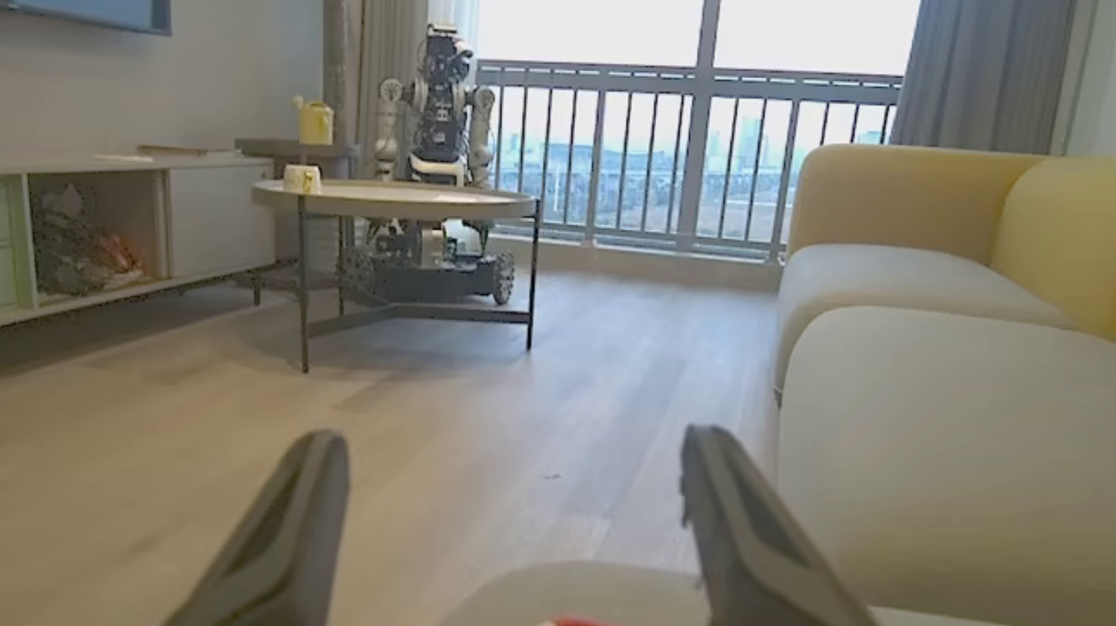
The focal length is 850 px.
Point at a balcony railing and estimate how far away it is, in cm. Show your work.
Location: (656, 151)
Endpoints: (681, 250), (689, 68)
Apparent size = √((689 - 681)² + (250 - 68)²) = 182 px
Actual size ≈ 85.1 cm
Distance from the camera = focal length · actual size / apparent size = 850 · 85.1 / 182 = 397.4 cm
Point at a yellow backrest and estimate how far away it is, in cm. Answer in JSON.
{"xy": [1096, 217], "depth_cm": 181.9}
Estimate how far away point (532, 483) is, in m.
1.65
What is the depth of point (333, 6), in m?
3.45
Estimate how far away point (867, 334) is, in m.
1.40
